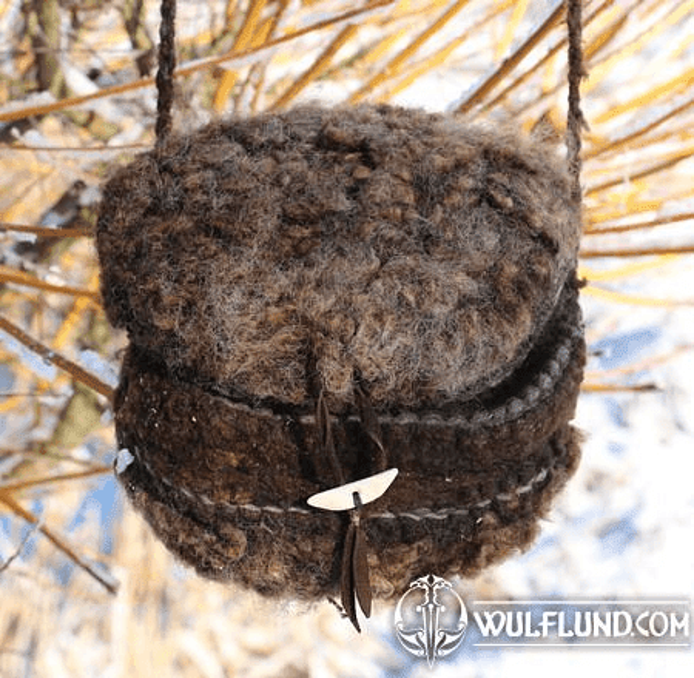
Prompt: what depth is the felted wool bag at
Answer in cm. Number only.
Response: 51.9

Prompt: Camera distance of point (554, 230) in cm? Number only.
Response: 56.1

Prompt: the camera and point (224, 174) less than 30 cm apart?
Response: No.

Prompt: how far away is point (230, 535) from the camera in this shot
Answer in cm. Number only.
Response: 55.7

